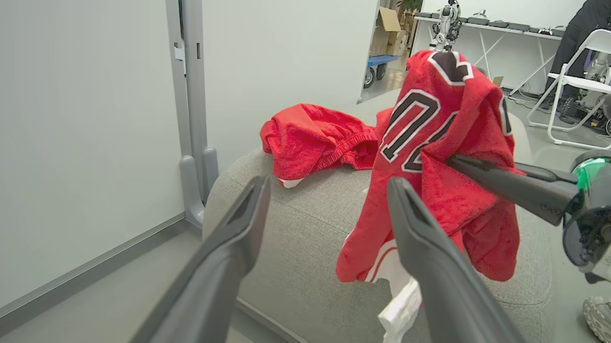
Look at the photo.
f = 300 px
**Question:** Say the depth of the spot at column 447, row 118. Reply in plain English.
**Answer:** 0.220 m, roughly.

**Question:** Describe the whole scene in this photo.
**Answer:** Two dark gripper fingers reach in from the bottom towards a rounded grey padded surface with red garments on it, one of them lifted by another gripper from the right. Pale panels stand on the left, and a table, a folding chair and a cardboard box are in the background.

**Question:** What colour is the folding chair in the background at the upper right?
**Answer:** The folding chair is white.

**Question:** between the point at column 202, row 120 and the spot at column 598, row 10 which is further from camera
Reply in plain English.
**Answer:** The spot at column 598, row 10 is farther.

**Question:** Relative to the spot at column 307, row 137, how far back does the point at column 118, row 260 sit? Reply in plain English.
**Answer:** Roughly 0.302 m farther from the camera.

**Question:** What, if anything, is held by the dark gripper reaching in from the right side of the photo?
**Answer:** It is holding up a piece of fabric with numbers on it.

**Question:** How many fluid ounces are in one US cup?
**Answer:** 8 fluid ounces

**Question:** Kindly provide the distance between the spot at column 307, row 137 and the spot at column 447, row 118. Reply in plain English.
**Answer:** It's about 0.226 m.

